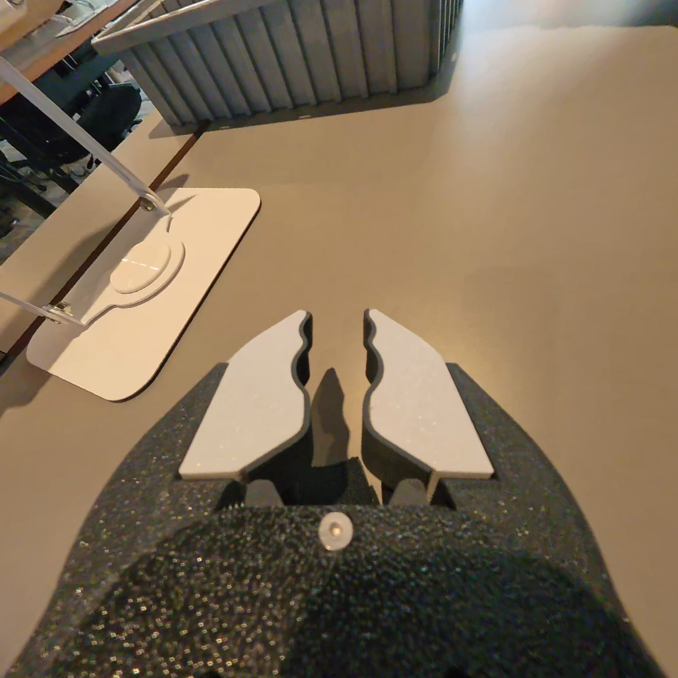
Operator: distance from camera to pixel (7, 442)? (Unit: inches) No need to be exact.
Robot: Pixel (7, 442) sits about 9 in away.
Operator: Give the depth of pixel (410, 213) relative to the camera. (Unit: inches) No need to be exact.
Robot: Close to 9 in.
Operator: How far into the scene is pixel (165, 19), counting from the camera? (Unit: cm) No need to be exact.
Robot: The depth is 30 cm.
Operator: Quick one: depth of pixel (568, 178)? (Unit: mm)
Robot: The camera is 196 mm from pixel (568, 178).
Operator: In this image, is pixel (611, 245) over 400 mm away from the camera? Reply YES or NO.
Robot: NO.
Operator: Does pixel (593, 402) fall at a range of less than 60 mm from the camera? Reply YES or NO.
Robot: NO.
